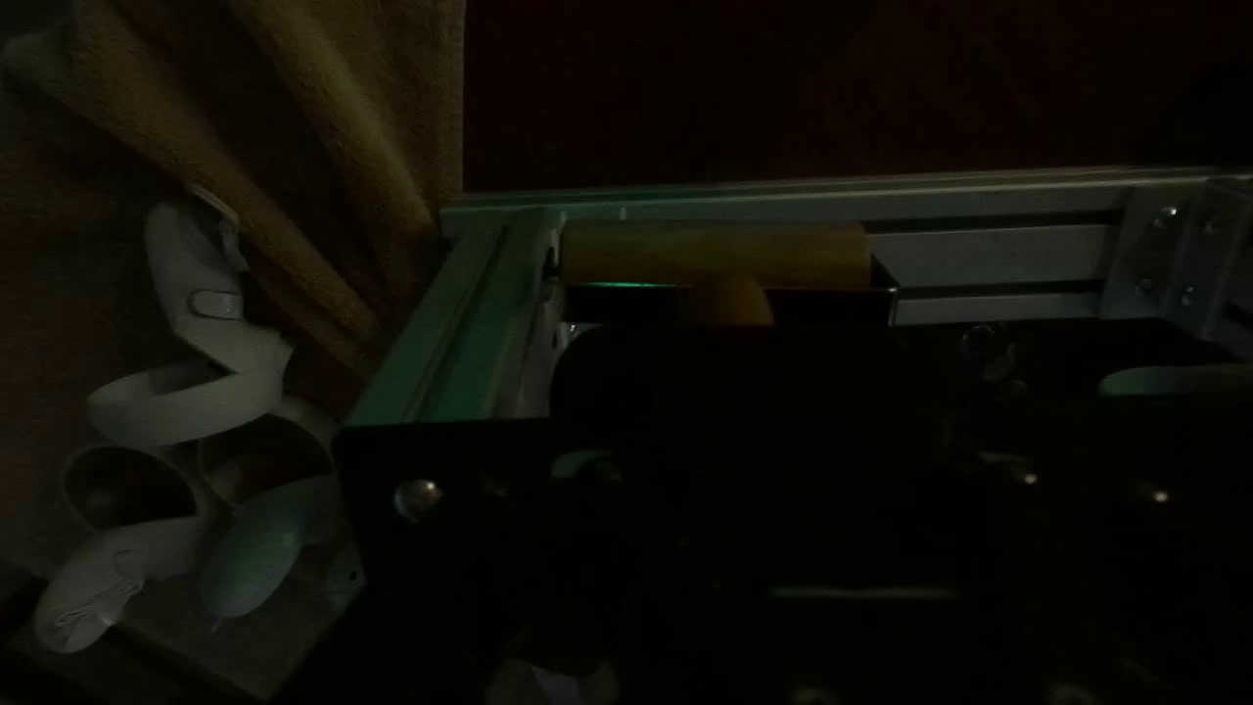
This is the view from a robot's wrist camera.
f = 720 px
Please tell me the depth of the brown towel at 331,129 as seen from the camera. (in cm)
About 36.1 centimetres
